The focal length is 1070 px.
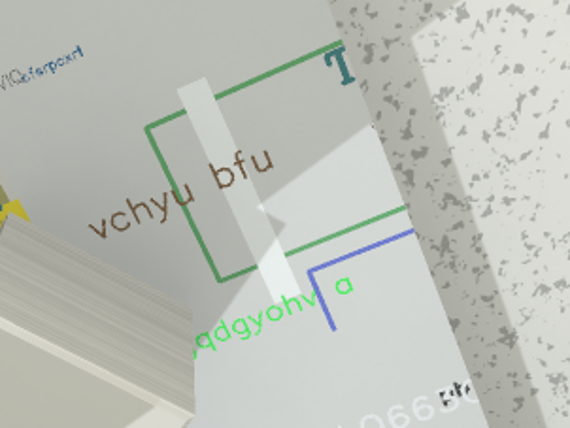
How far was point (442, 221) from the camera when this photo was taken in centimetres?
21.7

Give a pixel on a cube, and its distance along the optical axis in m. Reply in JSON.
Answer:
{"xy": [46, 398], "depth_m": 0.158}

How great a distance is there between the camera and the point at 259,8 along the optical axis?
177mm

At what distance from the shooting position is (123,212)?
0.188 m

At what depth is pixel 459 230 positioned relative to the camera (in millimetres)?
218

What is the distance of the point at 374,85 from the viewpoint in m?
0.205

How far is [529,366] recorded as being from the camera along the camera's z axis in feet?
0.762

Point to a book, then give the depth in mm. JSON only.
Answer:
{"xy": [114, 123], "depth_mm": 182}

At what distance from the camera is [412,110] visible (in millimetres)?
208

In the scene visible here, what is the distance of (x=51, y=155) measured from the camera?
18.3 centimetres
